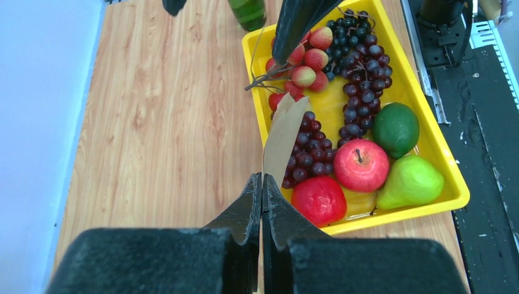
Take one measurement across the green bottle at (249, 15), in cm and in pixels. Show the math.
Physical size ≈ 6.3 cm
Edge pixels: (235, 15), (265, 15)
Size in the image = 265 − 235 = 30 px
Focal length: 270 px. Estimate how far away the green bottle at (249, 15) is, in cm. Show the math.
Depth = focal length × physical size / size in the image = 270 × 6.3 / 30 = 56.7 cm
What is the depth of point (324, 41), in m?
0.442
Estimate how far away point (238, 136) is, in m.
0.497
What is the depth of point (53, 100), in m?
0.575
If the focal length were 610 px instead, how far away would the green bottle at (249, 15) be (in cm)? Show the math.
Depth = focal length × physical size / size in the image = 610 × 6.3 / 30 = 128.1 cm
